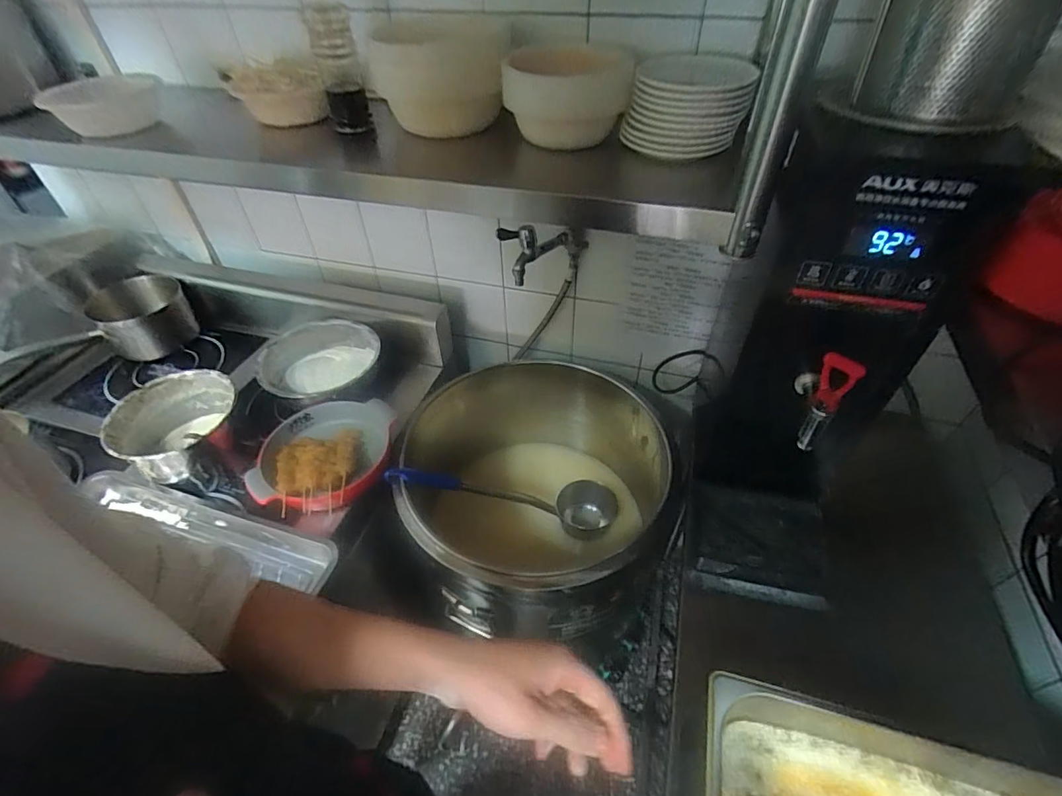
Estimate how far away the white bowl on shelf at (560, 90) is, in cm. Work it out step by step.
Edges: (502, 95), (630, 95)
Real size ~ 16.7 cm
Size in the image = 630 - 502 = 128 px
Focal length ~ 490 px
Distance from the camera = focal length * real size / size in the image = 490 * 16.7 / 128 = 63.9 cm
